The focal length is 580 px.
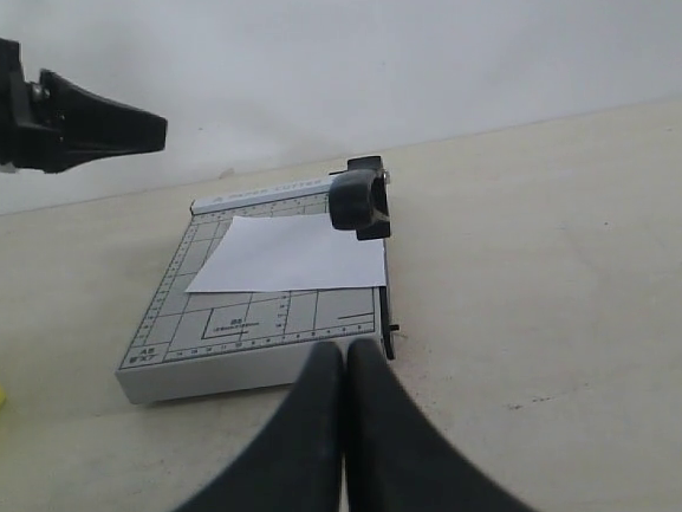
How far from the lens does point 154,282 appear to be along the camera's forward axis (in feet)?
1.802

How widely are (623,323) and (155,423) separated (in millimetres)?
314

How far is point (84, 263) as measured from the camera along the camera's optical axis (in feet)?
2.003

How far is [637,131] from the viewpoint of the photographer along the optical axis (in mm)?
585

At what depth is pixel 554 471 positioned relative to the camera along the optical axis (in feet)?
1.012

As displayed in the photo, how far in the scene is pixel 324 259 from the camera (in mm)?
445

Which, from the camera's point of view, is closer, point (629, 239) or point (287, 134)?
point (629, 239)

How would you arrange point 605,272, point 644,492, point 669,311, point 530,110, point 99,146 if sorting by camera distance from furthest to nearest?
1. point 530,110
2. point 605,272
3. point 669,311
4. point 99,146
5. point 644,492

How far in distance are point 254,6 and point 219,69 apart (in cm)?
8.1

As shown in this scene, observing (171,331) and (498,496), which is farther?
(171,331)

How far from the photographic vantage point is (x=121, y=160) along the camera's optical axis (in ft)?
2.336

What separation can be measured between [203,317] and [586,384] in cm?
25.4

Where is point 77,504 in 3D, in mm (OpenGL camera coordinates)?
(-157, -147, -360)

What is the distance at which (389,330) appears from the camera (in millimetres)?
373

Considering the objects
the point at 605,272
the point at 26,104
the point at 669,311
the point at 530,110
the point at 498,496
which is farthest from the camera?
the point at 530,110

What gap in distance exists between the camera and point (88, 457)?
389 mm

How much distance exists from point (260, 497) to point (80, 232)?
26.60 inches

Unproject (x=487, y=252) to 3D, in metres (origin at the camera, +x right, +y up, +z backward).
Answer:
(0.119, 0.003, -0.474)

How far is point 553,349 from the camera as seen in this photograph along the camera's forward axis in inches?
14.75

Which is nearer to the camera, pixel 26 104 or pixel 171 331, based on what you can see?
pixel 26 104

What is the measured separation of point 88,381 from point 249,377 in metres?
0.145

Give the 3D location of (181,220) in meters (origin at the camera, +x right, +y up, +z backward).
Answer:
(-0.176, 0.039, -0.643)

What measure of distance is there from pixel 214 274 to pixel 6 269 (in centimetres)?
31.2
